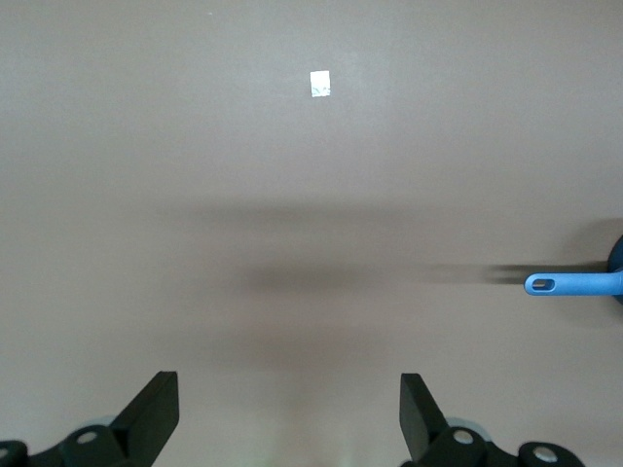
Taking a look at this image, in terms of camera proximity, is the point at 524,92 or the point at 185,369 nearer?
the point at 524,92

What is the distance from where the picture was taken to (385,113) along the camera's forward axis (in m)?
0.50

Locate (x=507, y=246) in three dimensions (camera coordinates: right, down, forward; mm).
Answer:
(284, 13, 553)

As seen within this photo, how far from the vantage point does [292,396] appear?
615mm

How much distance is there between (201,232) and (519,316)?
0.50 m

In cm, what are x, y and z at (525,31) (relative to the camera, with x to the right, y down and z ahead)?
(27.0, -26.4, 47.9)

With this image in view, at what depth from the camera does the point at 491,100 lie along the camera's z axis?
50.1 centimetres

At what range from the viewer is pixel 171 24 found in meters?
0.47

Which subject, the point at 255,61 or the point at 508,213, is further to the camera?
the point at 508,213

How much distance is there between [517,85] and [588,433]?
0.59 meters

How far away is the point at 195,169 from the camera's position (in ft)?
1.71

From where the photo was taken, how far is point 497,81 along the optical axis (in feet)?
1.62

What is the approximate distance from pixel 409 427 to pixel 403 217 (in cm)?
42.7

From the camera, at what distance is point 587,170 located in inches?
20.68

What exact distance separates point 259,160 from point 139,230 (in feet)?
0.67

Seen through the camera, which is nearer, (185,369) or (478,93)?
(478,93)

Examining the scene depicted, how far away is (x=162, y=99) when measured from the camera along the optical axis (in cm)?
49.7

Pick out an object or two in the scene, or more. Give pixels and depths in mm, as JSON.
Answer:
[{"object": "small white scrap", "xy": [319, 84], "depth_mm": 494}]
